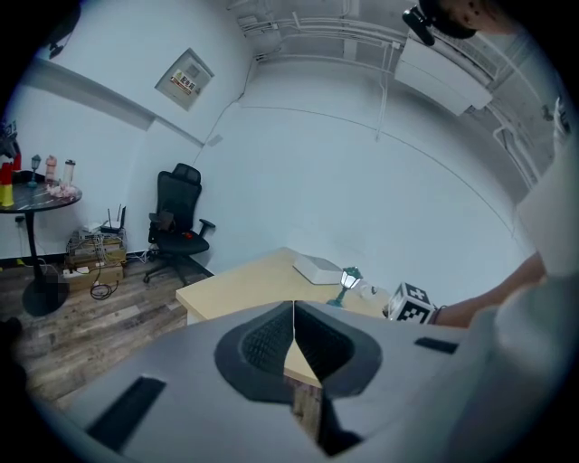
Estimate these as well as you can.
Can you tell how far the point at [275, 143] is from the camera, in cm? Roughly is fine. Approximately 123 cm
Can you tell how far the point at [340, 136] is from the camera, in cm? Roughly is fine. Approximately 108 cm
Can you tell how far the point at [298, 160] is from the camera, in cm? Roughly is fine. Approximately 118 cm
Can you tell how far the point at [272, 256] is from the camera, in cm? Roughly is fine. Approximately 84 cm
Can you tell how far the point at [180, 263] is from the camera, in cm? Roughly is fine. Approximately 138 cm
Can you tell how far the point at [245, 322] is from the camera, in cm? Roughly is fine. Approximately 7 cm
